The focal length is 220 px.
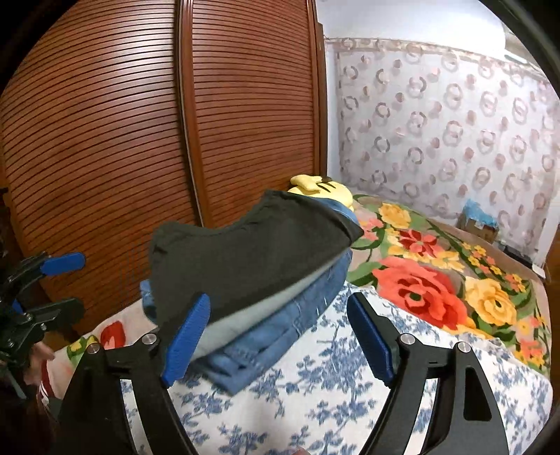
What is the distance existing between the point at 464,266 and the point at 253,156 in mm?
1142

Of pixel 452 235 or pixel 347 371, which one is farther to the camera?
pixel 452 235

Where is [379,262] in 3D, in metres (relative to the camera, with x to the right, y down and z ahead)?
(0.397, 0.097, 0.824)

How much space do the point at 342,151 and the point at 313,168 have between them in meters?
0.781

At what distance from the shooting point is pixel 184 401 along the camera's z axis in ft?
0.612

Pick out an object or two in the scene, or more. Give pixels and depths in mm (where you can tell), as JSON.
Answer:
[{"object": "flowered blanket", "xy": [437, 280], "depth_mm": 705}, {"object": "slatted wooden wardrobe doors", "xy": [157, 139], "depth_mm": 655}, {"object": "jeans", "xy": [280, 336]}]

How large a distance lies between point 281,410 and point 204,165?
34.21 inches

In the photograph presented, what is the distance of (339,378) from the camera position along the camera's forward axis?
216mm

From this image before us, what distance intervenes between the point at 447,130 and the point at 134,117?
192.9 centimetres

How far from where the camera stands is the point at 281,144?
1122 millimetres

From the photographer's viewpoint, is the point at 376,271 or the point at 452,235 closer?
the point at 376,271

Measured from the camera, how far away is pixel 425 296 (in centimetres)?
64.3

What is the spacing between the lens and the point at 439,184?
1411mm

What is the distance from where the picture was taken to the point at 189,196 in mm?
837

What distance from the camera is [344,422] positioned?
16.6 cm

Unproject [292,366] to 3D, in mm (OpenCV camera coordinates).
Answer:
(15, 155, 237)

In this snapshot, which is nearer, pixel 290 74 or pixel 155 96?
pixel 155 96

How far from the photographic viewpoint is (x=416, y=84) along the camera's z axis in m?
1.174
